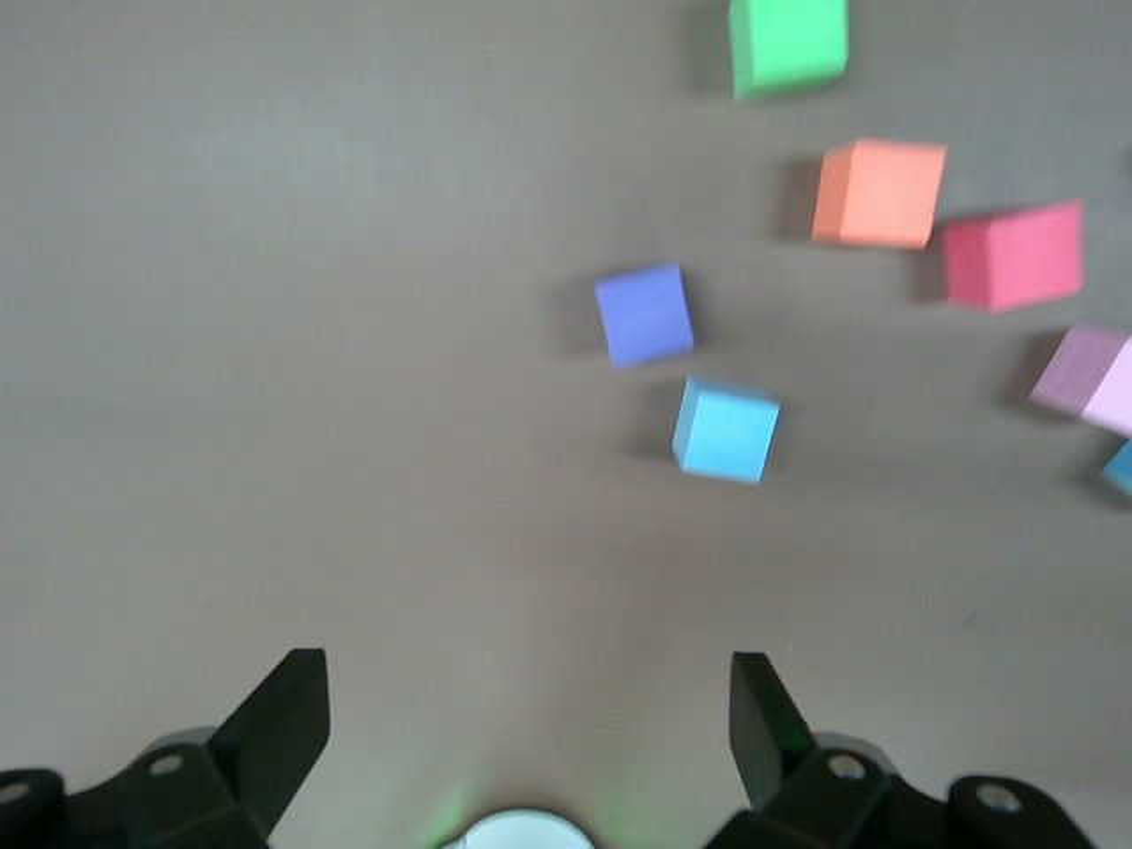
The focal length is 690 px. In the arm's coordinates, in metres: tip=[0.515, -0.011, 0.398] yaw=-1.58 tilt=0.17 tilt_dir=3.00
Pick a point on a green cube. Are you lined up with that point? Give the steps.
Green cube: at (787, 45)
Where the gripper would land: (569, 383)
Gap right in the picture ≈ 0.146 m
Gap up in the picture ≈ 0.230 m
Picture right, in the arm's axes = (cos(yaw), sin(yaw)) = (cos(-1.58), sin(-1.58)) = (-0.009, -1.000)
Picture up, in the arm's axes = (-sin(yaw), cos(yaw)) = (1.000, -0.009)
Move = gap right × picture right + gap up × picture up = 0.146 × (-0.009, -1.000) + 0.230 × (1.000, -0.009) = (0.229, -0.148) m
Goal = tip + move = (0.515, -0.011) + (0.229, -0.148) = (0.744, -0.159) m
Distance to move = √(0.229² + (-0.148)²) = 0.273 m
Lined up (within 0.02 m)? 0.273 ≥ 0.02, so no
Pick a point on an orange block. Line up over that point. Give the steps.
Orange block: at (878, 191)
Where the gripper would land: (569, 383)
Gap right in the picture ≈ 0.213 m
Gap up in the picture ≈ 0.140 m
Picture right, in the arm's axes = (cos(yaw), sin(yaw)) = (cos(-1.58), sin(-1.58)) = (-0.009, -1.000)
Picture up, in the arm's axes = (-sin(yaw), cos(yaw)) = (1.000, -0.009)
Move = gap right × picture right + gap up × picture up = 0.213 × (-0.009, -1.000) + 0.140 × (1.000, -0.009) = (0.138, -0.214) m
Goal = tip + move = (0.515, -0.011) + (0.138, -0.214) = (0.653, -0.225) m
Distance to move = √(0.138² + (-0.214)²) = 0.255 m
Lined up to begin with (within 0.02 m)? 0.255 ≥ 0.02, so no
